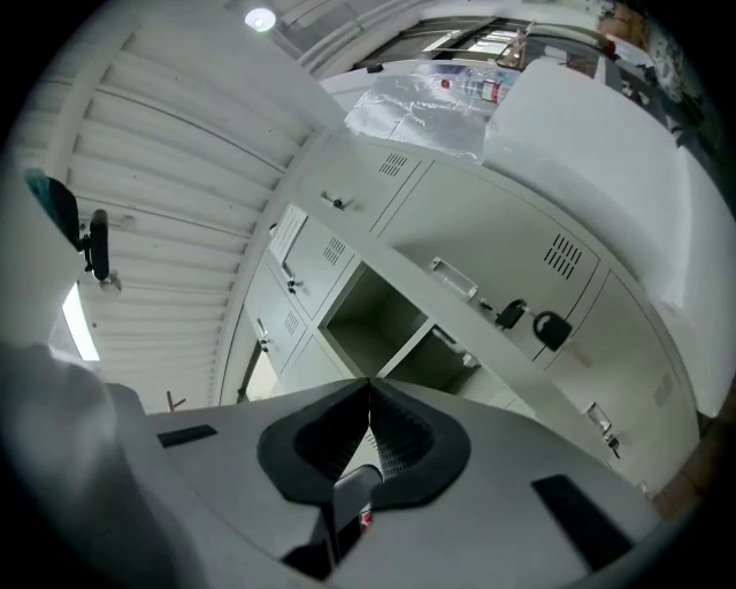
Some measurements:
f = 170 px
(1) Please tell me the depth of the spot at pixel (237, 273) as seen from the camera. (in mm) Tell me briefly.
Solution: The camera is 1611 millimeters from the spot at pixel (237, 273).
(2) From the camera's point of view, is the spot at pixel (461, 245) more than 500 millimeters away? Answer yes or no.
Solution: No.
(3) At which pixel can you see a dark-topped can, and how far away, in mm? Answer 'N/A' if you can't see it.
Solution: N/A
